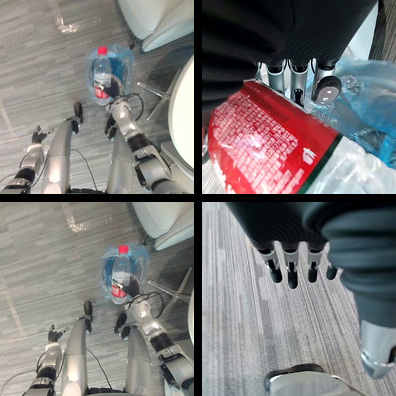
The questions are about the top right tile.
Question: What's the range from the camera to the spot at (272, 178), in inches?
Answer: approximately 2.3 in

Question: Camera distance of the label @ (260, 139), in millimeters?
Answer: approximately 67 mm

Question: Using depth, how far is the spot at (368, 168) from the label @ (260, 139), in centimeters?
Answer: approximately 6.0 cm

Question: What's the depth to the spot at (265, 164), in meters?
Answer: approximately 0.062 m

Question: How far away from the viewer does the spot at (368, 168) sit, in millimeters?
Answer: approximately 65 mm

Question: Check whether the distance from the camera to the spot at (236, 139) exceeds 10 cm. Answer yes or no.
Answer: no

